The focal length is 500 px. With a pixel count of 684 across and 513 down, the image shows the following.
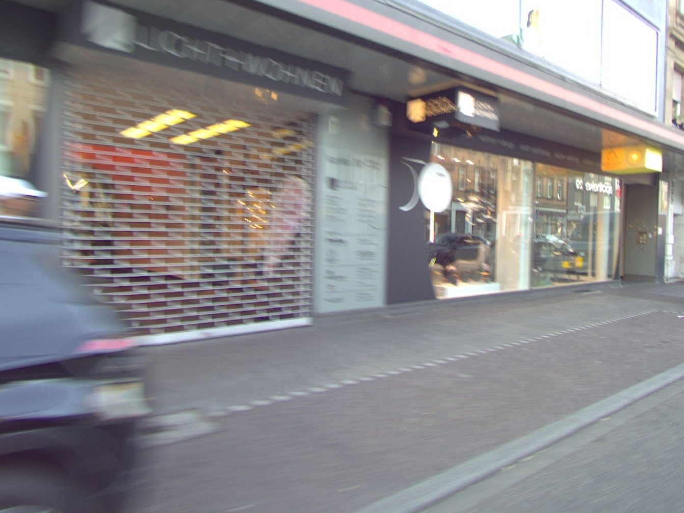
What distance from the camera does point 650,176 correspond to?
1495cm

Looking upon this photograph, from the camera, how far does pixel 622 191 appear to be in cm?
1664

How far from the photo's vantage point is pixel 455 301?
9.46m

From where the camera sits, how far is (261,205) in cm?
679

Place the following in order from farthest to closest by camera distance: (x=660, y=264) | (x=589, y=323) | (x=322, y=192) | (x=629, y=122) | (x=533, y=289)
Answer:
(x=660, y=264)
(x=533, y=289)
(x=629, y=122)
(x=589, y=323)
(x=322, y=192)

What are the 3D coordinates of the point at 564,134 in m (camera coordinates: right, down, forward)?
(4.92, -2.60, 10.98)

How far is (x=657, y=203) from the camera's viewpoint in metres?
15.6

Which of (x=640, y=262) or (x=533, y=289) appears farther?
(x=640, y=262)

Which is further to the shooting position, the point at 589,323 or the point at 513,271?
the point at 513,271

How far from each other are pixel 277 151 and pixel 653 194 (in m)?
13.3

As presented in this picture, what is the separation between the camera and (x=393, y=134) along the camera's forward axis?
27.0 ft

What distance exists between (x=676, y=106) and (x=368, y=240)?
16.3 meters

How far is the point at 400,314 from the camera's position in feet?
27.1

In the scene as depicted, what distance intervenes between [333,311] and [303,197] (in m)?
1.70

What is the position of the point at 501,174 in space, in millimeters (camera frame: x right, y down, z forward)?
(3668, -1811, 11457)

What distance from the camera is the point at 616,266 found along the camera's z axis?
14161 millimetres

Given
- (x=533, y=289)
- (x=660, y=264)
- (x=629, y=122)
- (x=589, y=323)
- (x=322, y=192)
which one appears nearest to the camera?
(x=322, y=192)

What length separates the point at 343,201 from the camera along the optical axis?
7630 millimetres

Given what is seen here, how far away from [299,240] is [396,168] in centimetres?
208

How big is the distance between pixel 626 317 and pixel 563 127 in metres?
3.87

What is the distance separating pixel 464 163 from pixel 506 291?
12.3 feet

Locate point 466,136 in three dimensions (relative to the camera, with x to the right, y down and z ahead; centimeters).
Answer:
(235, -219, 942)

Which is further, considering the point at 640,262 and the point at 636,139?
the point at 640,262
